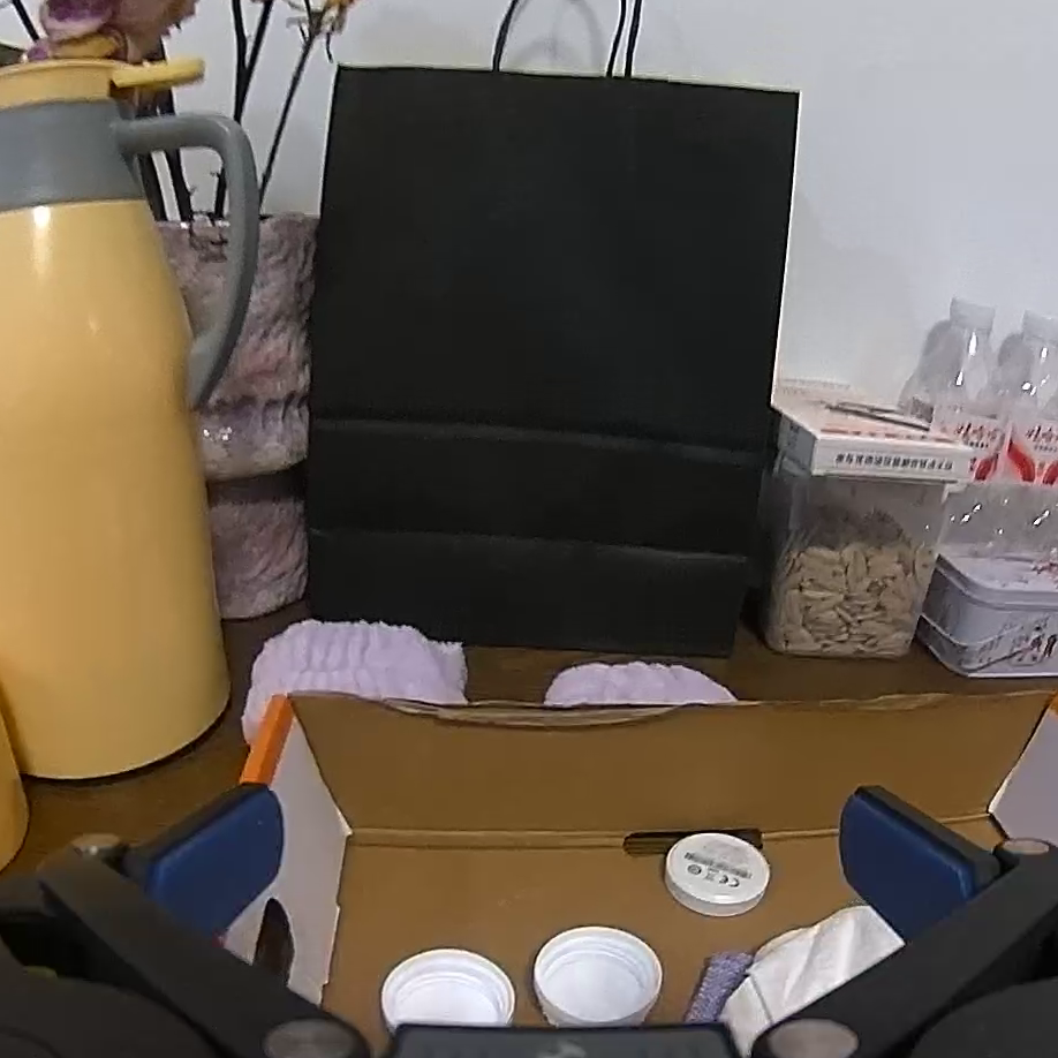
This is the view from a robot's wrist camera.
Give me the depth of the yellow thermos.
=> Approximately 29.4 cm.
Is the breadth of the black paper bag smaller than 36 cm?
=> Yes.
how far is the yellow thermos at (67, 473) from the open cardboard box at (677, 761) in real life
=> Approximately 26.5 cm.
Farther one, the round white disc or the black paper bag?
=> The black paper bag.
